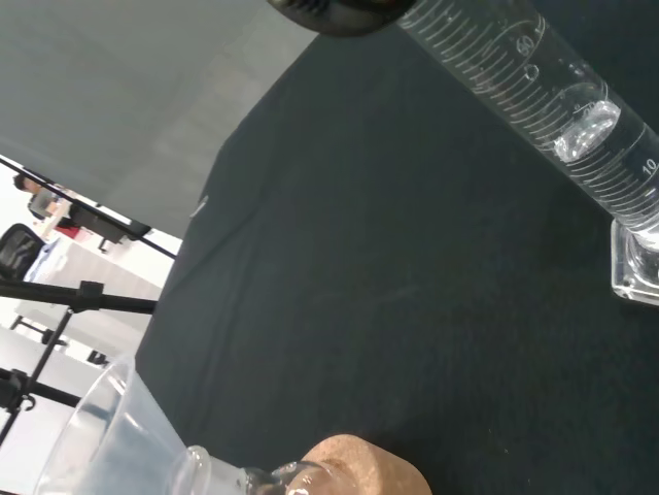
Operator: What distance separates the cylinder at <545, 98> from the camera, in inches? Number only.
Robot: 6.9
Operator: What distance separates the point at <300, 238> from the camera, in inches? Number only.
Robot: 20.2
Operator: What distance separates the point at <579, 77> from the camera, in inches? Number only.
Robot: 6.9
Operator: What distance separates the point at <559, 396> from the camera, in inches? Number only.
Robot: 8.8
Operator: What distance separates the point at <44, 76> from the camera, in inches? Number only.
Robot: 40.0
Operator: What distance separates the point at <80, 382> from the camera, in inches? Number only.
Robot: 99.2
